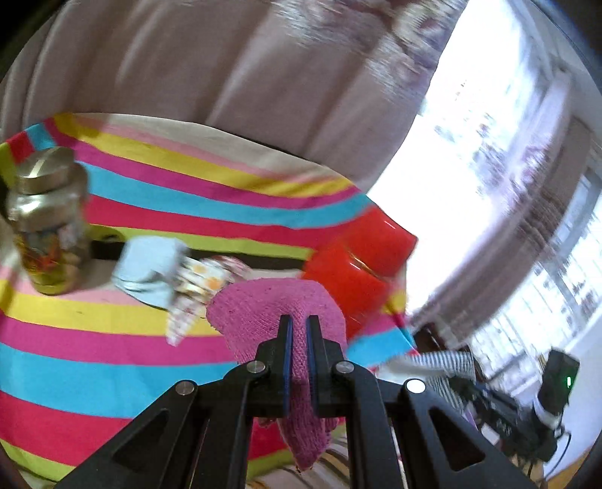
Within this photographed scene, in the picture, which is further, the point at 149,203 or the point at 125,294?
the point at 149,203

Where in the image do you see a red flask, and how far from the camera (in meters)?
[358, 263], 0.265 meters

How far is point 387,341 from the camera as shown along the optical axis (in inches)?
17.31

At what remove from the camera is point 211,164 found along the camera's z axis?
500 millimetres

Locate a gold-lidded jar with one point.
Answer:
(47,222)

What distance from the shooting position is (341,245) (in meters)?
0.283

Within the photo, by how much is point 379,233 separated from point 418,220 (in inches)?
37.59

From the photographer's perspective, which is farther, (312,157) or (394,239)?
(312,157)

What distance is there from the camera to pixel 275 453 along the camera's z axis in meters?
0.199

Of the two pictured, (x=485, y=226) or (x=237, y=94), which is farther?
(x=485, y=226)

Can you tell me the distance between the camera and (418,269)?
1.329 m

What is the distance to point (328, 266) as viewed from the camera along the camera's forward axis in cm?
28.4

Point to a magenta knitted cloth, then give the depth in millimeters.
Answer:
(263, 307), 126 millimeters

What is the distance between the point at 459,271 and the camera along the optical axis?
1013mm

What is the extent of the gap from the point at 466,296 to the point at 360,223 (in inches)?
67.43

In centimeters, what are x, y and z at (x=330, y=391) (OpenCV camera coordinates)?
(1.1, 4.5, 6.8)

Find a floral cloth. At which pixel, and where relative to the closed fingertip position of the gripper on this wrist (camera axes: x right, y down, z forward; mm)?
(199, 290), offset (-133, 9, 167)

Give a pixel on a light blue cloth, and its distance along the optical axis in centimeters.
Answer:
(149,269), 26.1 centimeters

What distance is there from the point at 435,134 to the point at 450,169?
223 mm

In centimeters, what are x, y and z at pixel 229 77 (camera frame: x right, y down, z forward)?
(-15.0, -40.5, 38.4)

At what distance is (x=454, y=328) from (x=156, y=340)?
1.969 meters

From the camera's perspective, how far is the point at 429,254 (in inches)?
49.68

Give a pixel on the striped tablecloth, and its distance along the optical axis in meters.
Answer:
(113, 361), 0.187 meters
